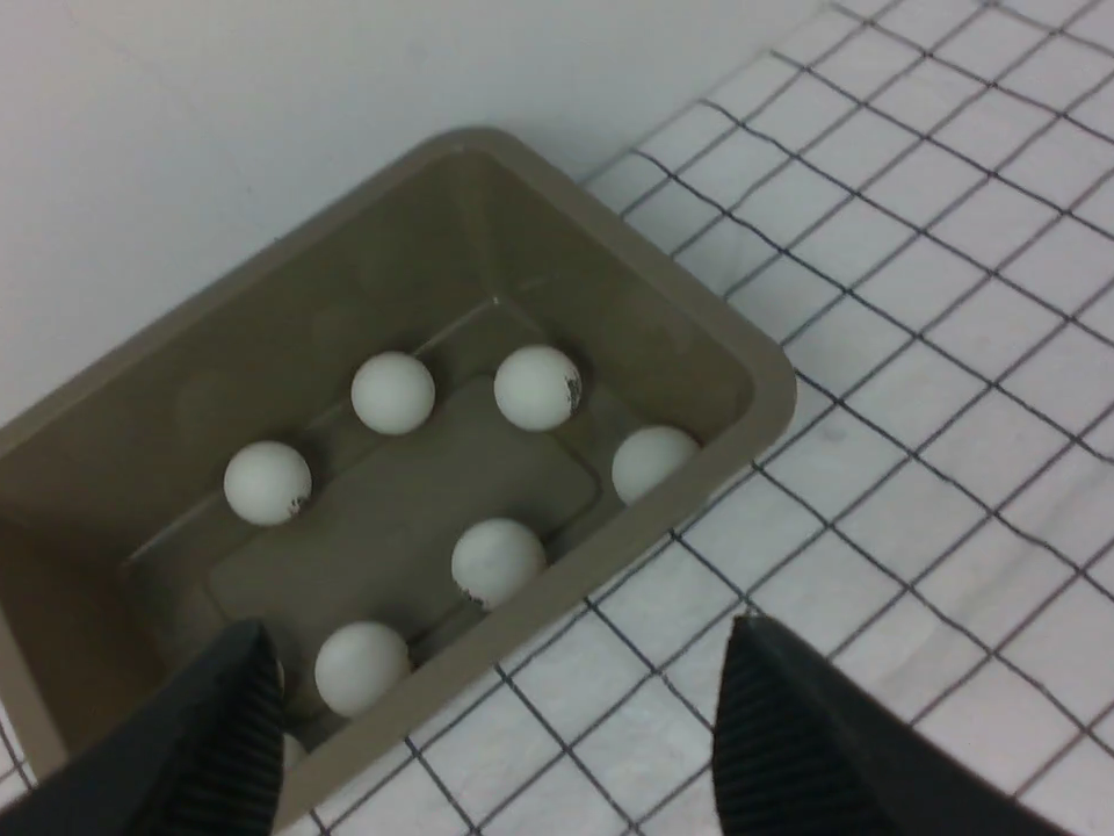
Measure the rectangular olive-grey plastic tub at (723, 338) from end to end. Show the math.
Real size: about 29.3 cm
Opposite edges: (12, 721), (666, 258)
Apparent size = sqrt((666 - 12)^2 + (721 - 258)^2) = 801 px
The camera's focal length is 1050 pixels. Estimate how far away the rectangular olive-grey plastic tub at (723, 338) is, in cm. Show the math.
Distance from the camera = focal length * real size / apparent size = 1050 * 29.3 / 801 = 38.4 cm
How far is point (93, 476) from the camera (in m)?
0.453
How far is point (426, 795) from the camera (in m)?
0.414
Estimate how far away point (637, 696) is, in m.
0.419
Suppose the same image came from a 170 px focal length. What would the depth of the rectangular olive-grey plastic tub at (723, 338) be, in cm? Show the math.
Distance from the camera = focal length * real size / apparent size = 170 * 29.3 / 801 = 6.2 cm
